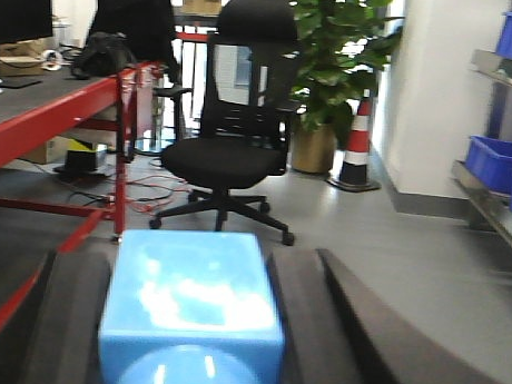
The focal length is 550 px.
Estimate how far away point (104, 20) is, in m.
2.57
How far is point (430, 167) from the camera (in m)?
2.69
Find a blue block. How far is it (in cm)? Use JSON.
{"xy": [192, 342], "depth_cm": 8.4}
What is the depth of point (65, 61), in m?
2.47
